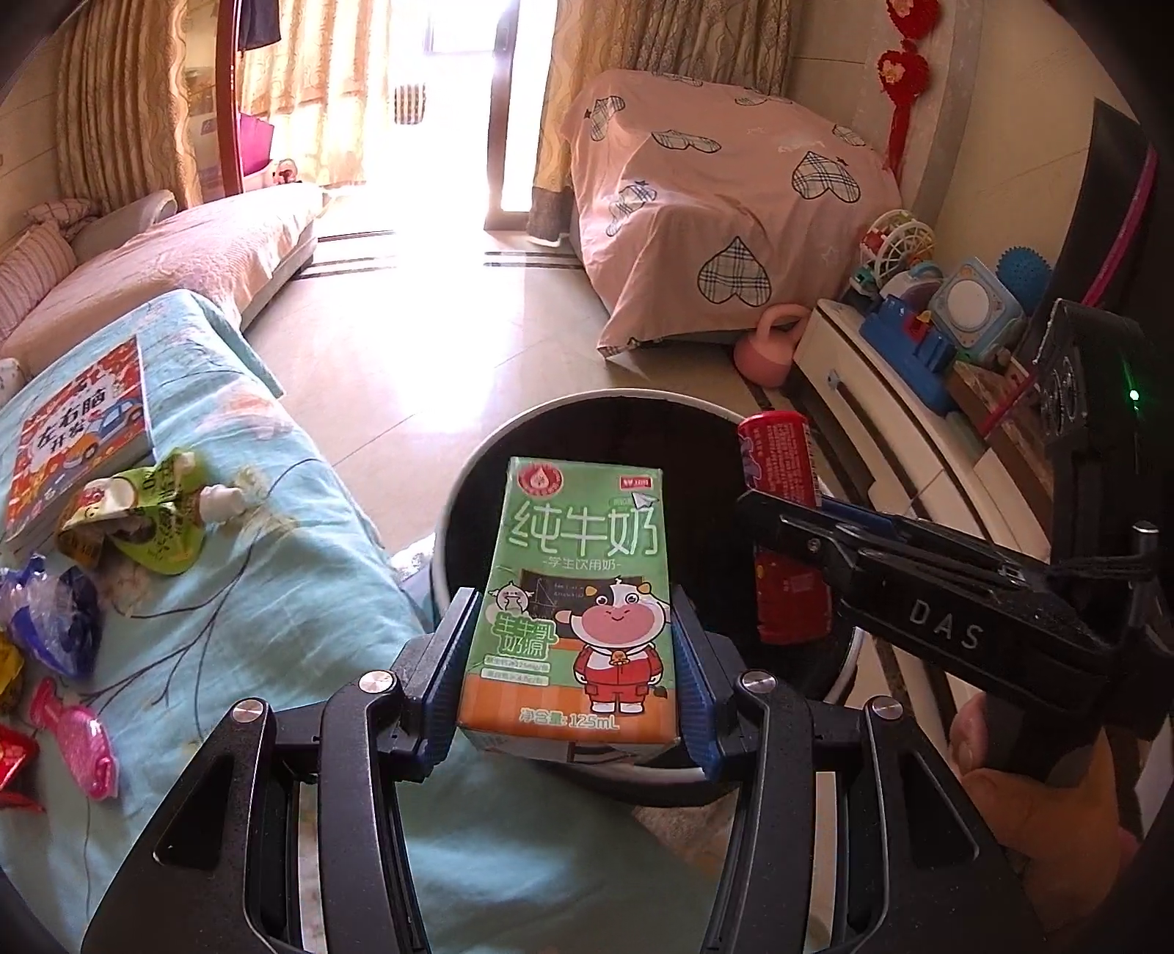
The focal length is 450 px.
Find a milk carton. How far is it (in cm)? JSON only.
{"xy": [577, 599], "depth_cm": 10.4}
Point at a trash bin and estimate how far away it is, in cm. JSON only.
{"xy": [470, 507], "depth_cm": 20.5}
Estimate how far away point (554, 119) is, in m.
1.374
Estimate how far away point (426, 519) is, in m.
0.828
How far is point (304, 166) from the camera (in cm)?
230.1
